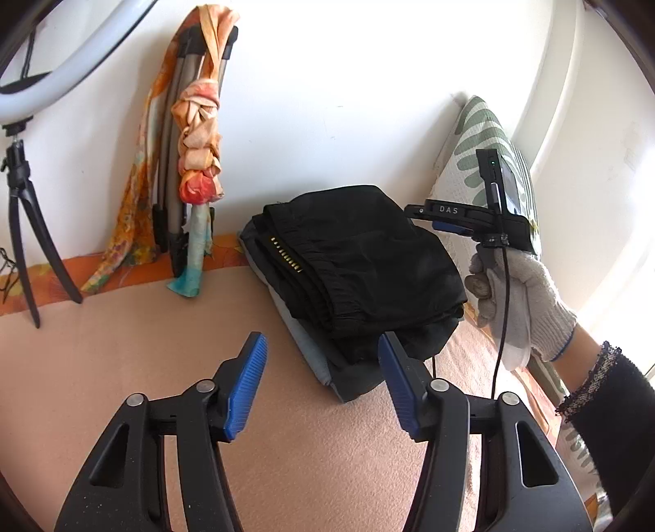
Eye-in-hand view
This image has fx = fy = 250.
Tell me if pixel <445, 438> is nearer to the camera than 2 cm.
No.
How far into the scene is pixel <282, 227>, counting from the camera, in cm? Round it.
Roughly 30 cm.
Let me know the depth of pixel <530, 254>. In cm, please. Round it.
I'd say 19 cm.
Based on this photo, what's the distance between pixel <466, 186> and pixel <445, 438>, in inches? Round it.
approx 22 in
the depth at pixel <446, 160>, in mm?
Looks like 526 mm.
